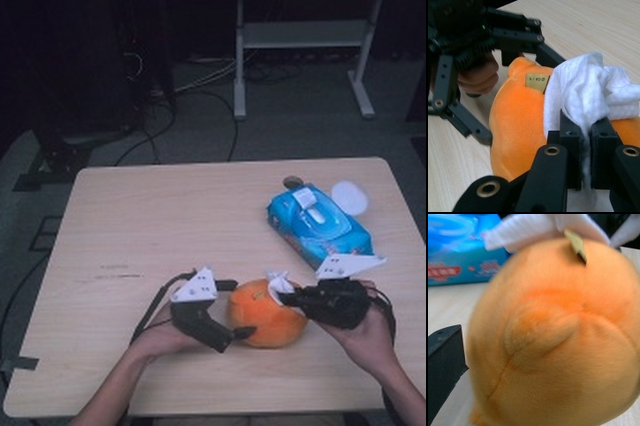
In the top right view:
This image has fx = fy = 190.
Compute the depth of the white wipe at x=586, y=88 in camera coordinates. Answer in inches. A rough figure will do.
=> 4 inches.
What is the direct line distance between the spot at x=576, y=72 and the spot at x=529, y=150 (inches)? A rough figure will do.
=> 2 inches.
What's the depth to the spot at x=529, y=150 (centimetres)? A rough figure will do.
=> 11 centimetres.
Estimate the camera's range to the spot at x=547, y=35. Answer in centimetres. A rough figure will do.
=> 37 centimetres.
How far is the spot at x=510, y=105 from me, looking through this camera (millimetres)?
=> 121 millimetres.
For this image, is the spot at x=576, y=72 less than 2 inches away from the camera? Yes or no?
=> No.
